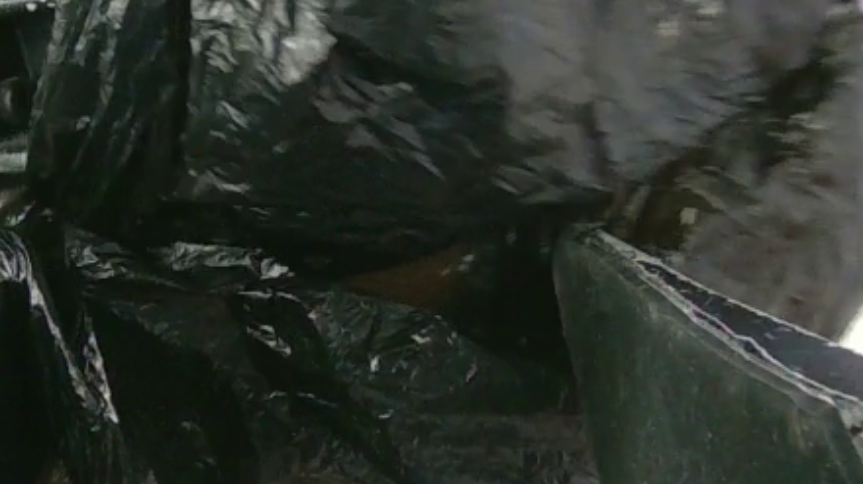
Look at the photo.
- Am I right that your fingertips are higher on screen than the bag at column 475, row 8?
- no
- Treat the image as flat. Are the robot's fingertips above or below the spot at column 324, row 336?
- above
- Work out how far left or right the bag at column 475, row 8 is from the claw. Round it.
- right 2 centimetres
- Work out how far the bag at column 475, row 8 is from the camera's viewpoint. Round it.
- around 10 centimetres
